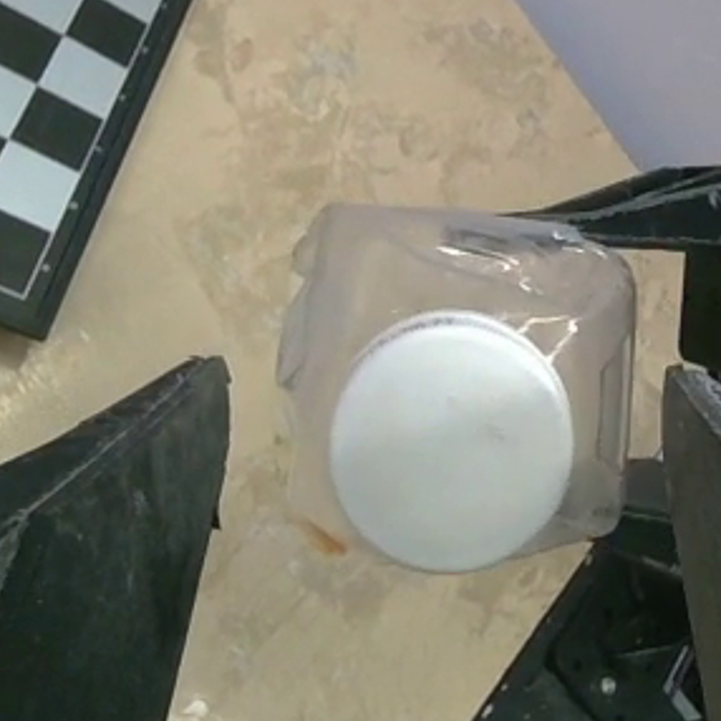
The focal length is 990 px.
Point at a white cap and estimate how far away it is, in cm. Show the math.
Location: (449, 429)
Edges: (451, 313), (451, 571)
Span in pixels = 571 - 313 = 258 px
Physical span: about 4.0 cm
Distance = focal length * physical span / span in pixels = 990 * 4.0 / 258 = 15.3 cm
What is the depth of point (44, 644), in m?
0.09
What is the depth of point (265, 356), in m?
0.52
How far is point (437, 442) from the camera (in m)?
0.15
